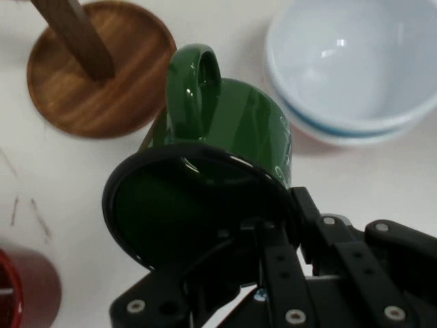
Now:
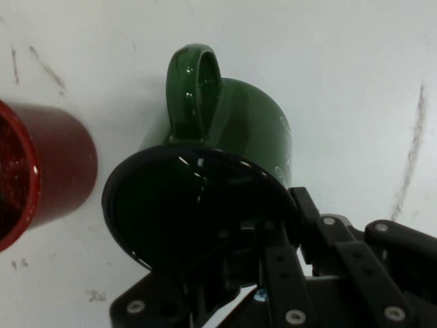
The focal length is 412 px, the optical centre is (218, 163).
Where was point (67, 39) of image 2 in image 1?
[64, 201]
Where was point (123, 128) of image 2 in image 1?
[88, 280]
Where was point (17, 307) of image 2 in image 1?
out of view
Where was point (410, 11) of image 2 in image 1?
hidden
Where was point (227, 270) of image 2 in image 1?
moved
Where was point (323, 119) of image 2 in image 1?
hidden
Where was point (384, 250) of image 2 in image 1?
moved
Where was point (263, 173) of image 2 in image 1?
moved
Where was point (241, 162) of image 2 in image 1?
moved
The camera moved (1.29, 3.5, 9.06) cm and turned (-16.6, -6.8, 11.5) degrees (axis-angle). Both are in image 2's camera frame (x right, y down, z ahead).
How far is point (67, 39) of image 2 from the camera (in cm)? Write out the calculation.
In image 1: (64, 201)
Lens distortion: small
Without the rotation = (64, 201) rotated by (16.6, 6.8, -11.5) degrees = (115, 106)
Parallax in y = 106 − 39 = 67 px
Pixels from centre = 106 − 163 = -57 px
Depth = (focal length × move down − pixels from centre × move ahead) / parallax = (412 × 3.5 − (-57) × 9.06) / 67 = (1442 − (-516.42)) / 67 = 1958.42 / 67 = 29.2 cm
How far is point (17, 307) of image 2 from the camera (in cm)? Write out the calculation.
In image 1: out of view, so can't triangulate
Estimated depth ≈ 32.4 cm
